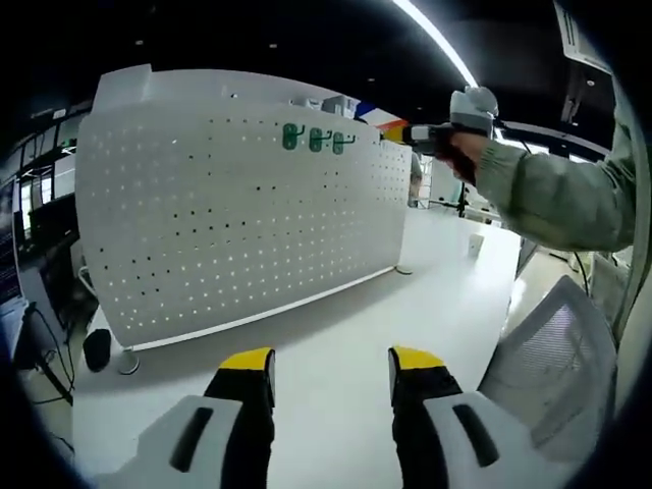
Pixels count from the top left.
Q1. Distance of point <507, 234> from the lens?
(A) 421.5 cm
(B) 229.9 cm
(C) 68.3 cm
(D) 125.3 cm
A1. D

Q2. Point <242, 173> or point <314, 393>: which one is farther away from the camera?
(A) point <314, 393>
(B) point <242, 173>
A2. B

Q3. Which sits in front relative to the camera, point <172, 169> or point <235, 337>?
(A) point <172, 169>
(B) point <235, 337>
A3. A

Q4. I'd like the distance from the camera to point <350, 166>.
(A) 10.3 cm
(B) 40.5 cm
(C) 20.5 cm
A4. B

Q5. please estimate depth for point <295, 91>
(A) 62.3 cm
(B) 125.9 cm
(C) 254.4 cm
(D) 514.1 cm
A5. C

